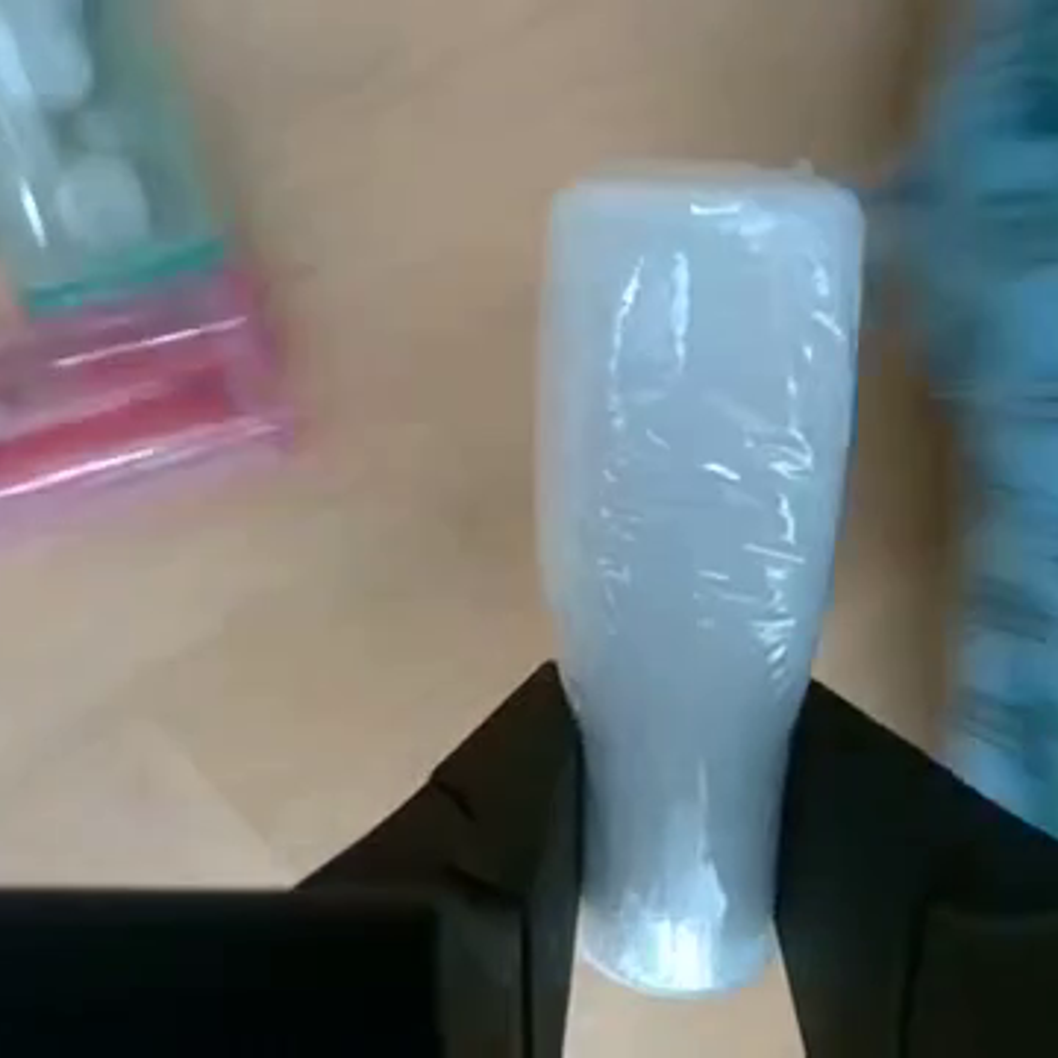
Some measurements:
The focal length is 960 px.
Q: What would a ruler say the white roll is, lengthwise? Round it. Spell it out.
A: seven centimetres
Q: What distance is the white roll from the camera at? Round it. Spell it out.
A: eight centimetres
